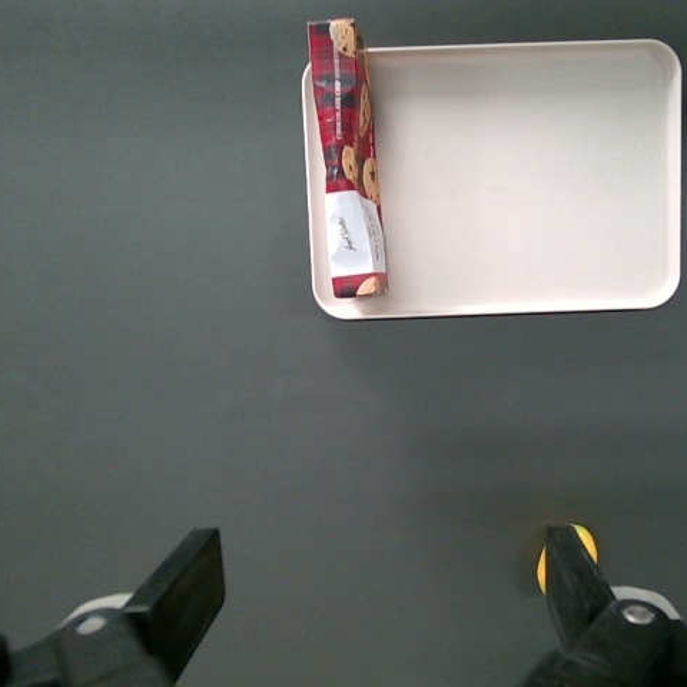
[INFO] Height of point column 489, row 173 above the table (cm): 0.0
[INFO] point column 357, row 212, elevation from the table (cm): 7.1
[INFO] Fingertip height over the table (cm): 42.4
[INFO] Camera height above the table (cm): 58.1
